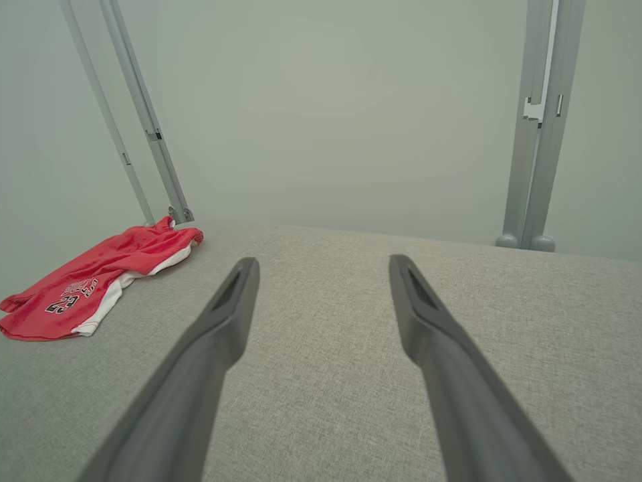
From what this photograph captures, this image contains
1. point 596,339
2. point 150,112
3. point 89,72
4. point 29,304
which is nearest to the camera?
point 596,339

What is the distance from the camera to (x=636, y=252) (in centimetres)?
59.3

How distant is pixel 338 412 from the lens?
241 millimetres

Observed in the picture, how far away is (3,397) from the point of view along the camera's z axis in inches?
12.29

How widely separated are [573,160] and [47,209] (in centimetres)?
113.4

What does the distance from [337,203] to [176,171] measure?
588 millimetres

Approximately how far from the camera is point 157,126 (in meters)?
1.020

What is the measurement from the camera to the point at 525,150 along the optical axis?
0.605m

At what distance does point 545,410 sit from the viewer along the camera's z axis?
0.719ft

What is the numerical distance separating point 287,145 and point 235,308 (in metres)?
0.796

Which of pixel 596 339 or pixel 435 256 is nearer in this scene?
pixel 596 339

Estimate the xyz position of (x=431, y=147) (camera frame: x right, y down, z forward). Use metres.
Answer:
(0.225, -0.191, 0.678)

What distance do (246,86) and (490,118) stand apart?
0.559m

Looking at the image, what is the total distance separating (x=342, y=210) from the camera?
0.847m

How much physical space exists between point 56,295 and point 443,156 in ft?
2.320

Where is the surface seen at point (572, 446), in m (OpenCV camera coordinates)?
(0.153, 0.125, 0.199)

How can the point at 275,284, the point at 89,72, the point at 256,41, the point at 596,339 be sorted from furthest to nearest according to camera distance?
the point at 89,72 → the point at 256,41 → the point at 275,284 → the point at 596,339

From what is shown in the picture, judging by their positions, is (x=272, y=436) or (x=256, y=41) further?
(x=256, y=41)

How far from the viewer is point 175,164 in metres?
1.066

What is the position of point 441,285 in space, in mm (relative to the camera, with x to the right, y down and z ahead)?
(128, 47, 352)

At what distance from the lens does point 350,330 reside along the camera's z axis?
1.014 feet

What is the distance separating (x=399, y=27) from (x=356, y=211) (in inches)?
15.60

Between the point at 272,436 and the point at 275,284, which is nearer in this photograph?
the point at 272,436
